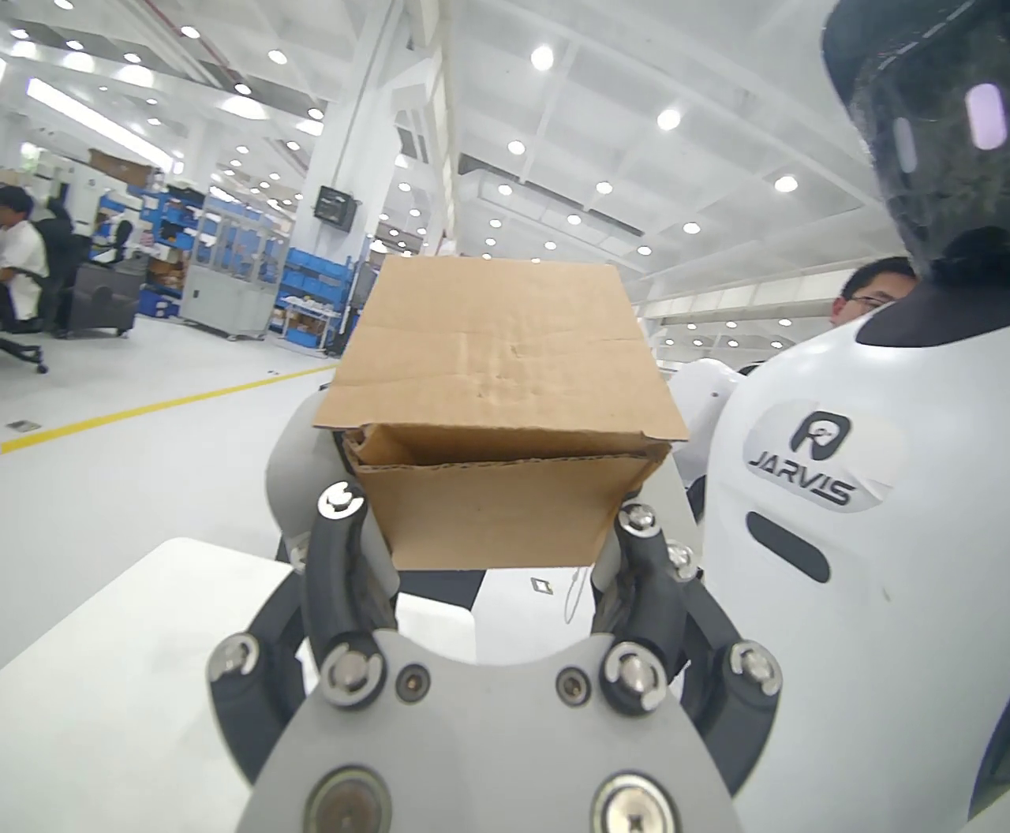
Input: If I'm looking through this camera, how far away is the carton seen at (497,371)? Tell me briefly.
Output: The z-distance from the camera to the carton seen at (497,371) is 9.2 cm.
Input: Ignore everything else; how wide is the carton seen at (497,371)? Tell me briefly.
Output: The true width of the carton seen at (497,371) is 8.0 cm.
